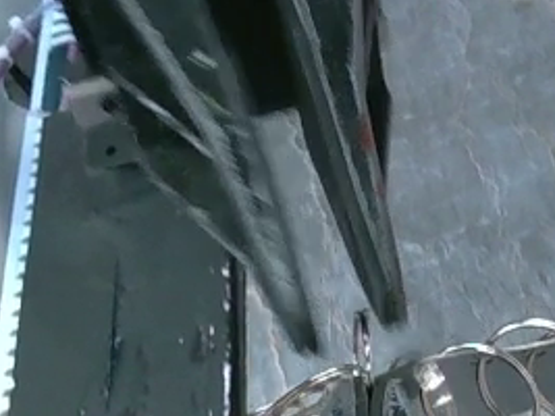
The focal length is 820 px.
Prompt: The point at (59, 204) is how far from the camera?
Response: 46.7 centimeters

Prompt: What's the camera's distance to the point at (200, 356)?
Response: 39.2 centimeters

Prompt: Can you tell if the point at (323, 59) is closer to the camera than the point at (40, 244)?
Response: yes

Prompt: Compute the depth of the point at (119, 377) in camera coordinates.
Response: 40.0 centimeters

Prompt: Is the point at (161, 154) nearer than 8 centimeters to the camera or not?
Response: no

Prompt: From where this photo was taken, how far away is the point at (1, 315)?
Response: 44.3 centimeters

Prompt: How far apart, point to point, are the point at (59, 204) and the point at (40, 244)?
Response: 2.5 centimeters

